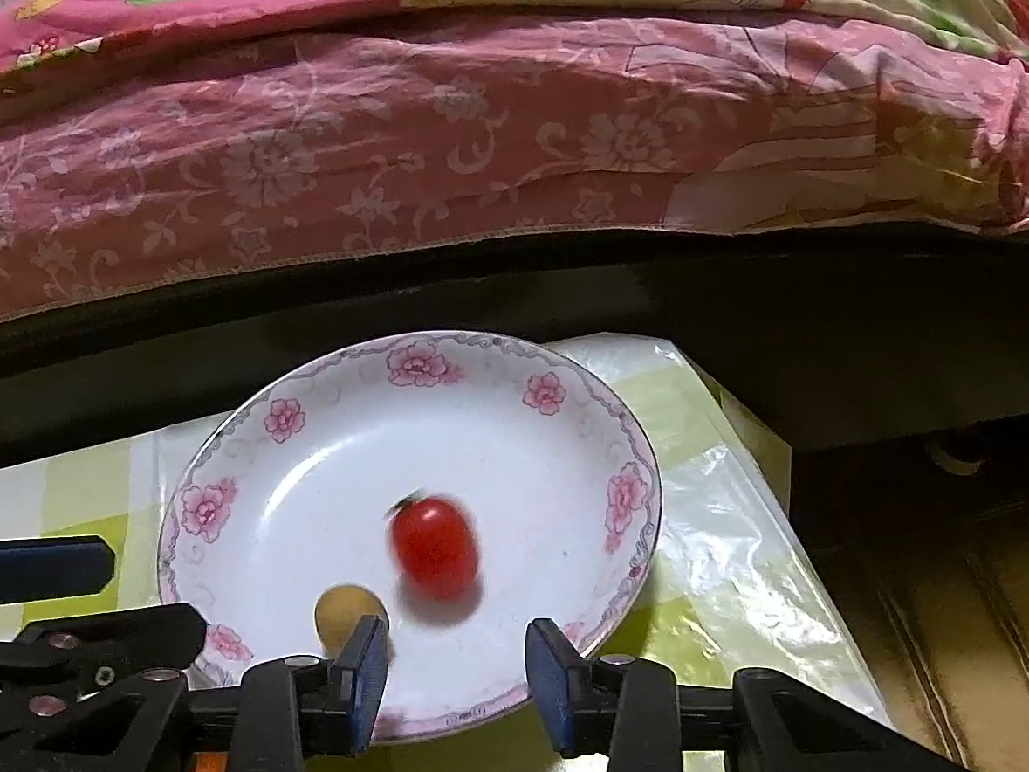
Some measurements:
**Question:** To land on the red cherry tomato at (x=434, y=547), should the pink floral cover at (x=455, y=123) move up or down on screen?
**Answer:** Down

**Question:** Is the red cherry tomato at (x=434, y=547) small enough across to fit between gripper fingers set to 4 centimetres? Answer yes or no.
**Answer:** Yes

